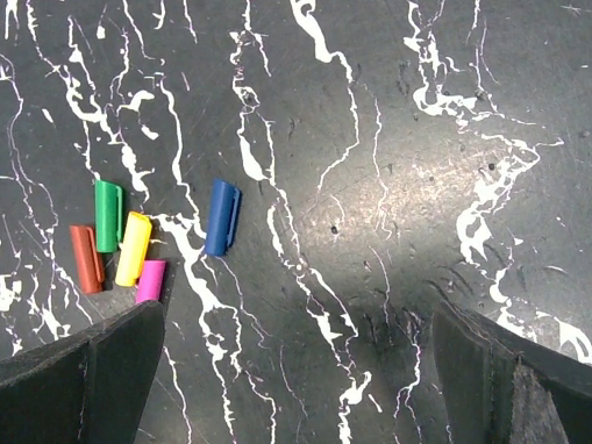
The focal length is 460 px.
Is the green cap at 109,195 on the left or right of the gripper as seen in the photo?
Looks like left.
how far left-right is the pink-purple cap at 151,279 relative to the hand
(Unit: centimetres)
Probably 8.6 centimetres left.
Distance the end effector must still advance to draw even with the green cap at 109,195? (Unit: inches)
4.4 inches along the approach axis.
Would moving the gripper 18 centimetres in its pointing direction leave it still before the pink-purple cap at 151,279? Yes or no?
no
